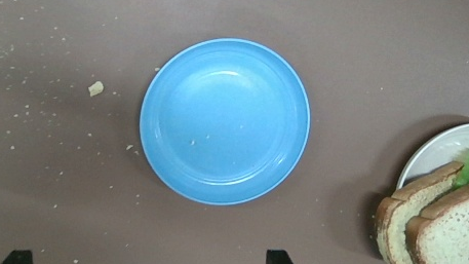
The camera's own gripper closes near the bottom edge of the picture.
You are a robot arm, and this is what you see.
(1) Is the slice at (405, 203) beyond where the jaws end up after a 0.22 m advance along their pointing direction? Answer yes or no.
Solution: yes
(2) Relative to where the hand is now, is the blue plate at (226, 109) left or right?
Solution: right
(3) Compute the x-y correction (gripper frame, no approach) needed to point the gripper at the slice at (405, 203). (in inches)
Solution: right by 11 and down by 3
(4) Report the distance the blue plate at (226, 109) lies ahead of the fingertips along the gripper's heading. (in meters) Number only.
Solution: 0.31
